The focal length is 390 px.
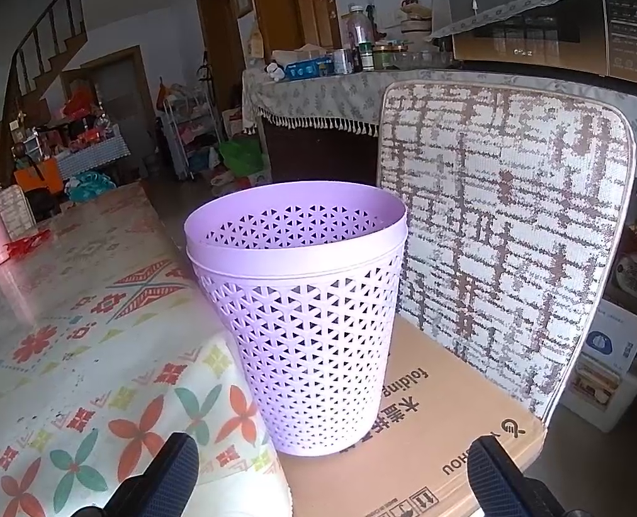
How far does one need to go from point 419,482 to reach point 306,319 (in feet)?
0.739

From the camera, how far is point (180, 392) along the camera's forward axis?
205 mm

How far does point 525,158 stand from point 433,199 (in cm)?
17.2

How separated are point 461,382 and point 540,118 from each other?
35.9cm

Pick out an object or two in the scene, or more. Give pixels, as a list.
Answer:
- microwave [560, 34]

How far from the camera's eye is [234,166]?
10.556 feet

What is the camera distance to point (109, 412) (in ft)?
0.642

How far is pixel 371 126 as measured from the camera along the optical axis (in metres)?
1.146

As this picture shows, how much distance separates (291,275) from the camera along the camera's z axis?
0.275 m

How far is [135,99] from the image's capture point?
4365 mm

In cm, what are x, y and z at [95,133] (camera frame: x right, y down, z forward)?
(-184.7, -113.9, 275.1)

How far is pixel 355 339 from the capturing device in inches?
12.62

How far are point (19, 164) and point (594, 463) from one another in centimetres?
365.4

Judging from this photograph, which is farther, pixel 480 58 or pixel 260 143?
pixel 260 143

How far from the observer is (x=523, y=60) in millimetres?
692

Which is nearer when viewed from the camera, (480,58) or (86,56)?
(480,58)

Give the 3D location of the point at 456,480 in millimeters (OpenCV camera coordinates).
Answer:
(147, 229, 340)

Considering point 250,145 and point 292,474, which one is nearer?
point 292,474
